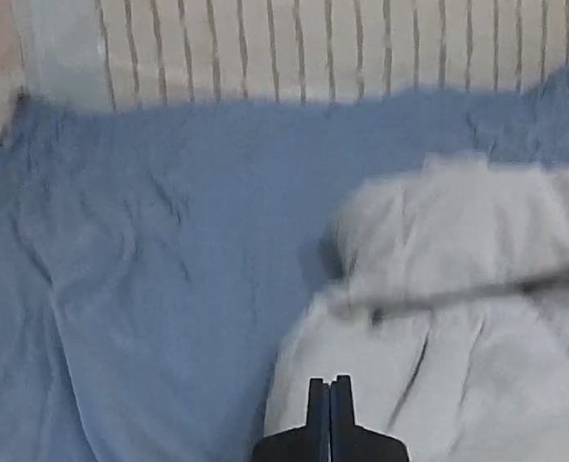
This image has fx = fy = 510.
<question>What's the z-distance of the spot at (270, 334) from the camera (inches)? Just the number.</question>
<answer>22.2</answer>
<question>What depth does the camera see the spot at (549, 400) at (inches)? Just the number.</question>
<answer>13.2</answer>
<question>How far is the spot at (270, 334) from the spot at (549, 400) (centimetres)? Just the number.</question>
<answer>31.3</answer>
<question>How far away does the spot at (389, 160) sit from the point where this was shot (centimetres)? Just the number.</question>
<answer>108.5</answer>
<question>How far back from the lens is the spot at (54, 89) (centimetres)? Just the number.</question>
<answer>164.8</answer>
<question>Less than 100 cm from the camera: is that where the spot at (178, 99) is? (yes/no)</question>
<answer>No</answer>
